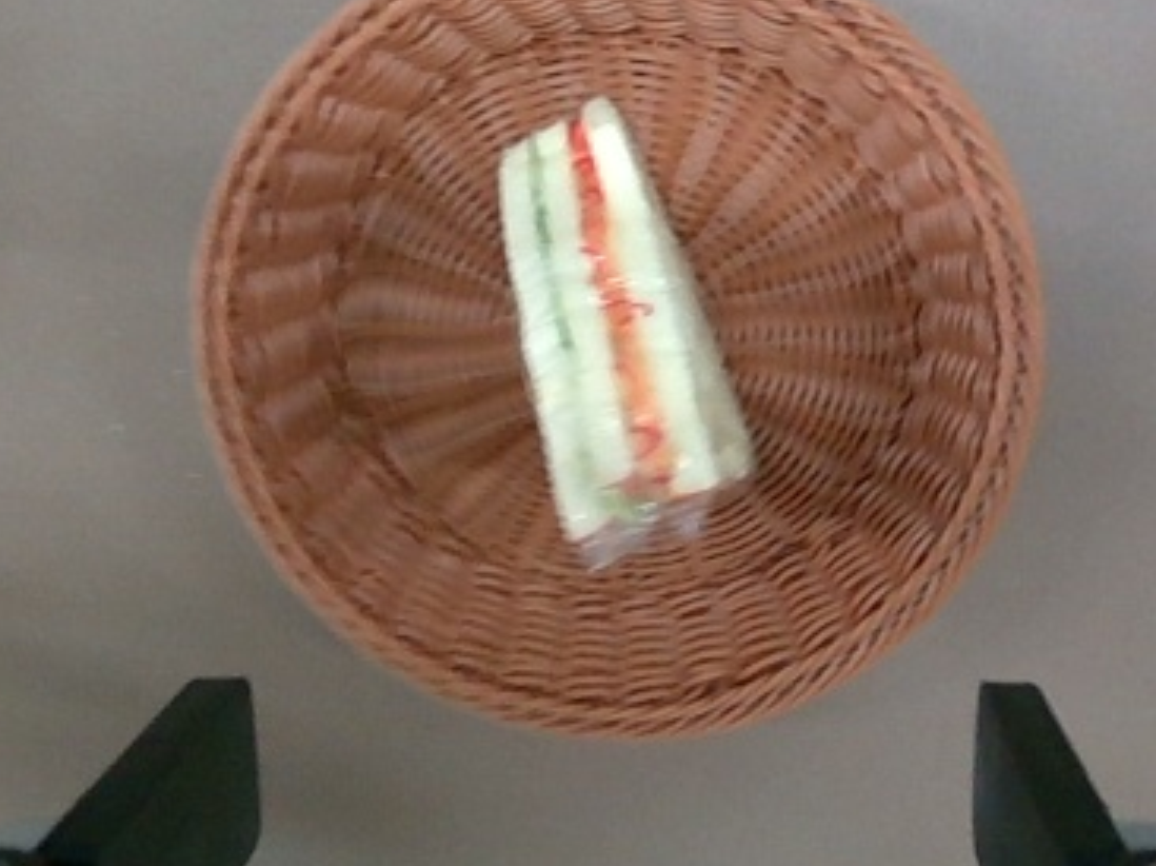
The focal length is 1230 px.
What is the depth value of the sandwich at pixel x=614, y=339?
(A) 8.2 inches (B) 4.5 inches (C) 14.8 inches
(C)
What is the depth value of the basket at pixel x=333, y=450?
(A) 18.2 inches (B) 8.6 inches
(A)
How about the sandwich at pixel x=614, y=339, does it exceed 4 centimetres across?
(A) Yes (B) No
(A)
